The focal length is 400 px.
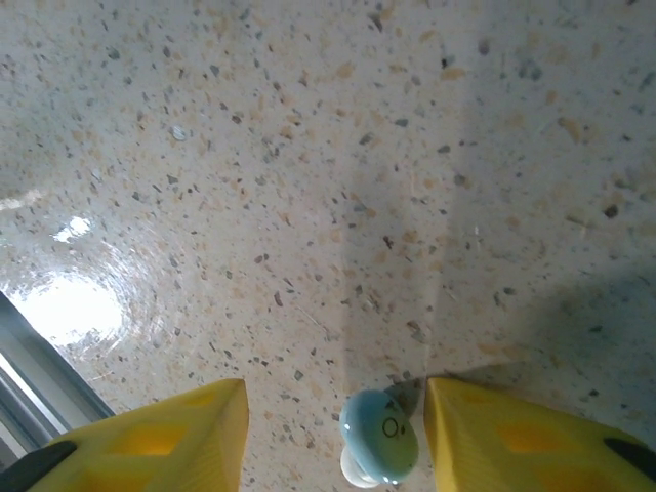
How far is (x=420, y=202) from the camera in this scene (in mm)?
82

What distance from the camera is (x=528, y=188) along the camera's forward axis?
72 mm

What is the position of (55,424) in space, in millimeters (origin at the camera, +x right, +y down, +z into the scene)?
(-138, 88, 201)

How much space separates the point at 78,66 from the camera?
0.119 meters

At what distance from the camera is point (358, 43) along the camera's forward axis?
7.9 centimetres

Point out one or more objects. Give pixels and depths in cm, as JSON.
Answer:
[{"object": "light-blue earbud", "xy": [378, 450], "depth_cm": 8.5}]

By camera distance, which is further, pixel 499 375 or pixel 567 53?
pixel 499 375

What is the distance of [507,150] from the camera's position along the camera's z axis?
0.072m

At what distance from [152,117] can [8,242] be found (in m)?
0.112

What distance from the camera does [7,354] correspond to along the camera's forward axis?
205 millimetres

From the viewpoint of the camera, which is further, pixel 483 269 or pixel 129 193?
pixel 129 193

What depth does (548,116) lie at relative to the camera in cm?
6.7

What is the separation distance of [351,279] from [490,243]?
0.106 feet

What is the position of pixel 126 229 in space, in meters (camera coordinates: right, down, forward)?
(-0.066, -0.007, 0.130)

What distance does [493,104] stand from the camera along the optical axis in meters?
0.071

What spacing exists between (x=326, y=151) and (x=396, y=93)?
0.063 feet

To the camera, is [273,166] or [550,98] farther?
[273,166]
